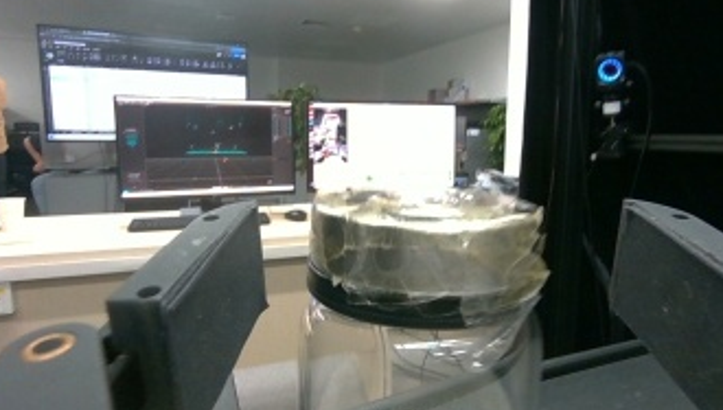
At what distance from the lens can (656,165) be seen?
1.02m

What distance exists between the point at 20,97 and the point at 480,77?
4299 millimetres

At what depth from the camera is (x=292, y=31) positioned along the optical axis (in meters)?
5.15

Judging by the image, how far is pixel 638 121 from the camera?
3.386 ft

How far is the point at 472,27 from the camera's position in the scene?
16.557 ft

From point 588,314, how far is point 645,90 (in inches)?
23.55

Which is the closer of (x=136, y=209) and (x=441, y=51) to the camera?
(x=136, y=209)

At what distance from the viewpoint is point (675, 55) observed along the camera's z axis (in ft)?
3.08

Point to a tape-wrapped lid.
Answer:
(426, 292)

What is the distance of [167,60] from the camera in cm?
372.3

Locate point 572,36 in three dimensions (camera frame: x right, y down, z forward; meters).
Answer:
(0.494, -0.394, 1.062)

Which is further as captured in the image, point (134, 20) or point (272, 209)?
point (134, 20)

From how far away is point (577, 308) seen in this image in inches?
49.06

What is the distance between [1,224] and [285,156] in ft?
2.93

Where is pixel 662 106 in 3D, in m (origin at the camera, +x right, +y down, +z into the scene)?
(0.661, -0.216, 0.984)

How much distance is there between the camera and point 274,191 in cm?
175.8

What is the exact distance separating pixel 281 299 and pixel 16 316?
616mm

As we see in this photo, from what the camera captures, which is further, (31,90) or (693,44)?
(31,90)
